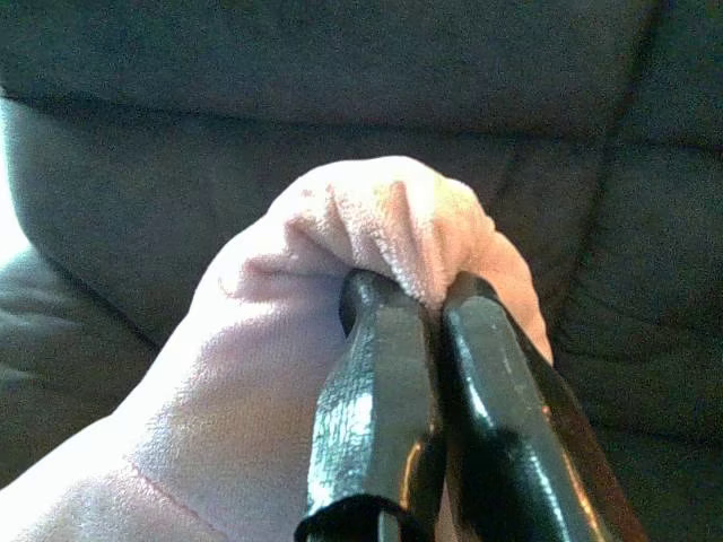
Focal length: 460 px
| camera range to the surface at (87, 342) | 19.0 in. |
| the surface at (243, 40) depth (from camera) | 15.0 in. |
| the surface at (87, 73) to the surface at (574, 404) straight line | 19.9 in. |
| estimated depth of the surface at (69, 255) | 19.8 in. |
| the surface at (133, 314) range from camera | 20.0 in. |
| nearer the camera, the surface at (311, 31) or the surface at (574, 404) | The surface at (574, 404). |
| the surface at (87, 73) range from camera | 16.9 in. |
